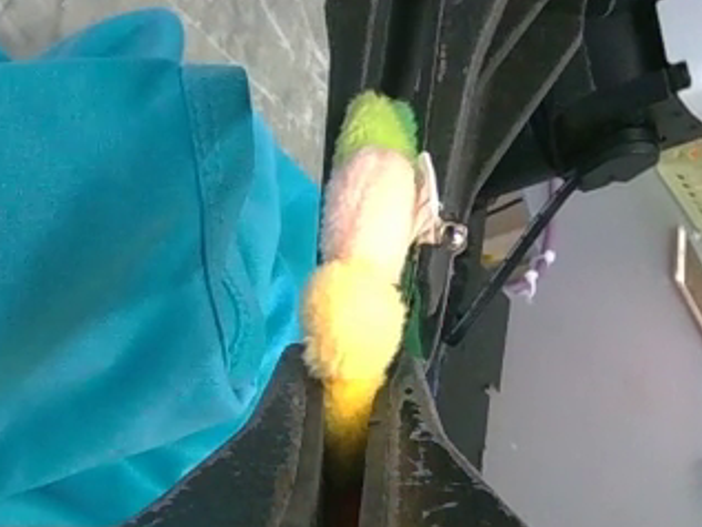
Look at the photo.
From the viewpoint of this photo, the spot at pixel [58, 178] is 0.194 m away.
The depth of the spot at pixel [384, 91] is 0.152 m.
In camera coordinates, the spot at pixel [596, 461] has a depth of 0.628 m.
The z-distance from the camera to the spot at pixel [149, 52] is 0.245 m.
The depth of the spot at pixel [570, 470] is 0.592 m.
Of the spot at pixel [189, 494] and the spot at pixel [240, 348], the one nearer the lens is the spot at pixel [189, 494].
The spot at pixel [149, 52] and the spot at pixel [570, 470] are 0.435 m apart.
